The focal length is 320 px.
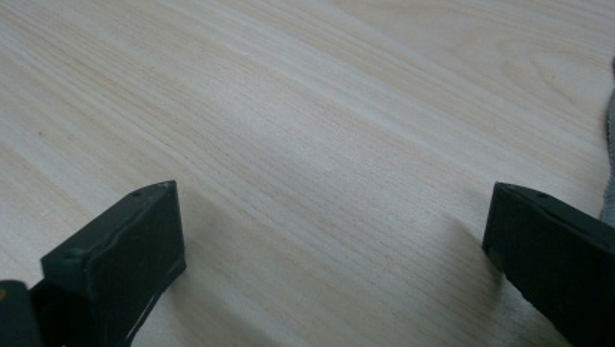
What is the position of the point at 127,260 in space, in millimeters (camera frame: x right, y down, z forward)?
(-35, 17, 61)

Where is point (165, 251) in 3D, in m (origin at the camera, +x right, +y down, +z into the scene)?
(-0.033, 0.018, 0.075)

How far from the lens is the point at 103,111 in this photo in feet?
0.39

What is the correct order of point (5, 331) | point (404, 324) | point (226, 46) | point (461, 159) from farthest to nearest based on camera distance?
1. point (226, 46)
2. point (461, 159)
3. point (404, 324)
4. point (5, 331)

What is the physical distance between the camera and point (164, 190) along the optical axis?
2.96 inches

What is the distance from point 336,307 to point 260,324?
0.02 meters

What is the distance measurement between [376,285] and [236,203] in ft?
0.16

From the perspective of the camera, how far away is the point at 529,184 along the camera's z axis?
0.357 feet

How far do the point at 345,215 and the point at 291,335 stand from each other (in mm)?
38

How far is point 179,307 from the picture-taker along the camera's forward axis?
89mm

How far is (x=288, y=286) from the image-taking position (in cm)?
9.3

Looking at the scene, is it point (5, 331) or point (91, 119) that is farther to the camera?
point (91, 119)

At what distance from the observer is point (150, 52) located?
5.26 inches

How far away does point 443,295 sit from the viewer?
9.2 centimetres

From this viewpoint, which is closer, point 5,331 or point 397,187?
point 5,331

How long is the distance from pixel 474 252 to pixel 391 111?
2.21 inches

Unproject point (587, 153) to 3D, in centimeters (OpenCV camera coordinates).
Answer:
(9.9, -0.7, 11.5)

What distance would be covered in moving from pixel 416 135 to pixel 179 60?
0.10m

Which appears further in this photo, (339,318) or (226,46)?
(226,46)

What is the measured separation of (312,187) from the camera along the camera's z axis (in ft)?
0.35

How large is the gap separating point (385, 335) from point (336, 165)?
0.05m

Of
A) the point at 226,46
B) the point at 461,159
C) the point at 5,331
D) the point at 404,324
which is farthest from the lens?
the point at 226,46

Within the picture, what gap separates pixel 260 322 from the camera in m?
0.09
